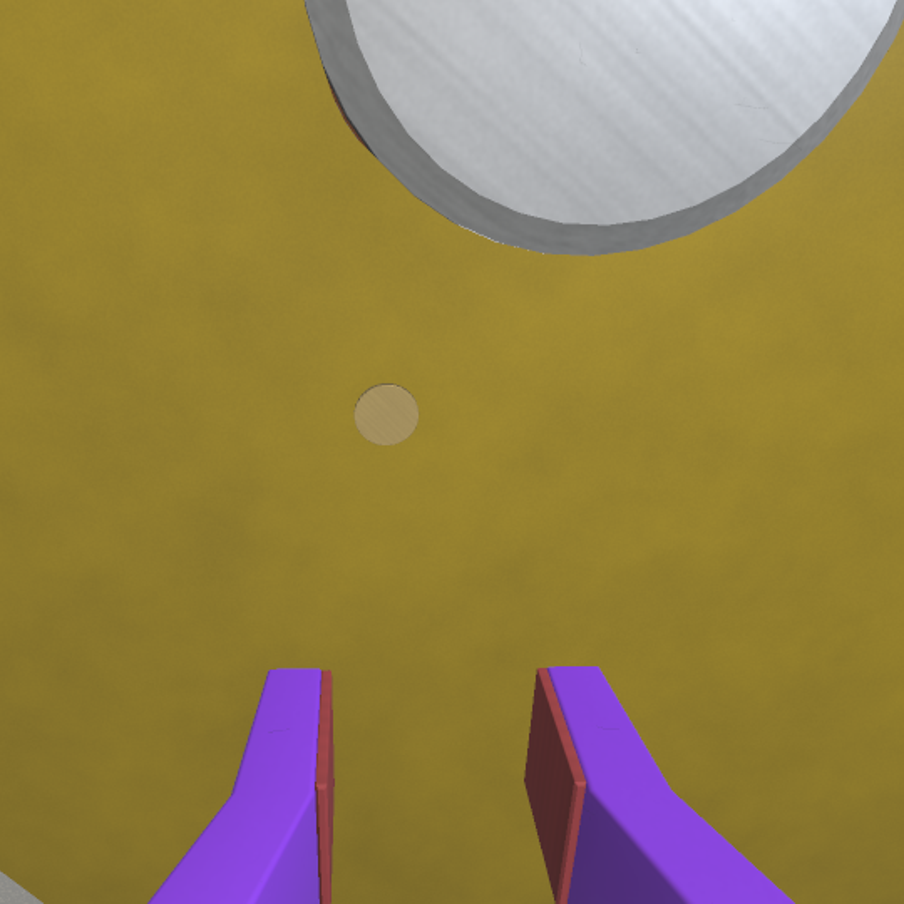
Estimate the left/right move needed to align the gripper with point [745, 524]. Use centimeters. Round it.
11 cm to the right to line up with point [745, 524].
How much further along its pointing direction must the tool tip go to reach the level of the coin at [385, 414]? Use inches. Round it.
5 in.
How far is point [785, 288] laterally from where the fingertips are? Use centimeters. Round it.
Probably 11 cm to the right.
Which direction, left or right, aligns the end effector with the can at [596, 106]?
Right, I think.
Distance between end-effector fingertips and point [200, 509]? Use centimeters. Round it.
About 15 cm.
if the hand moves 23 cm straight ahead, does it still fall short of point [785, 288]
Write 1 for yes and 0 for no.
0
